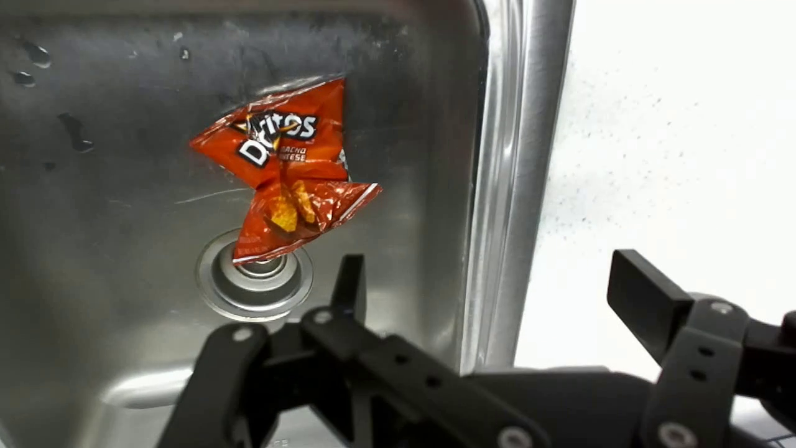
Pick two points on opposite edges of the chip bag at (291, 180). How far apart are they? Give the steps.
True span ~ 12.2 cm
Edge pixels: (261, 97), (313, 239)
Span in pixels = sqrt((313 - 261)**2 + (239 - 97)**2) = 151 px
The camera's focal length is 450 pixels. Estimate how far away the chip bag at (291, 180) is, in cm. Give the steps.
Distance = focal length * true span / span in pixels = 450 * 12.2 / 151 = 36.4 cm
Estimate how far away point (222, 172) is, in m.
0.404
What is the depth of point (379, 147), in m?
0.418
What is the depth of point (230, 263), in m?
0.482
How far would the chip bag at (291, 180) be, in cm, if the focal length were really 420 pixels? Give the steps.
Distance = focal length * true span / span in pixels = 420 * 12.2 / 151 = 33.9 cm
